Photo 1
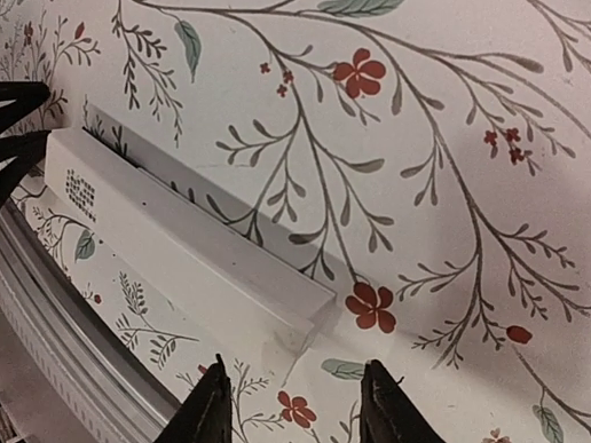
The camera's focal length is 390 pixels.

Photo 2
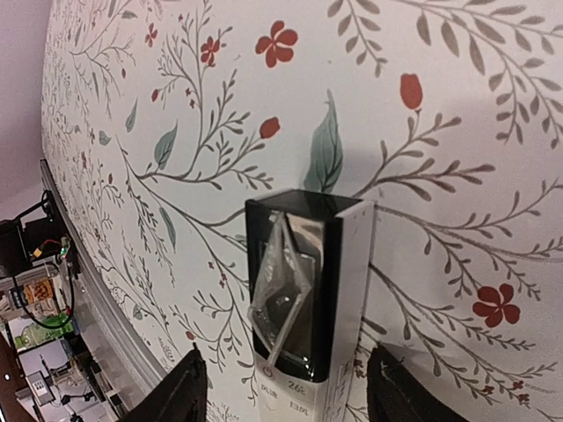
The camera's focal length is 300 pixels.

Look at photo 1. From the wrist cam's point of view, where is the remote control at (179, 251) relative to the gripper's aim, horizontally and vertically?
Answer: left: 3.8 cm, then up: 1.2 cm
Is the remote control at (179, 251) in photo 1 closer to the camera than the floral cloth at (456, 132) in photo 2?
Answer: nope
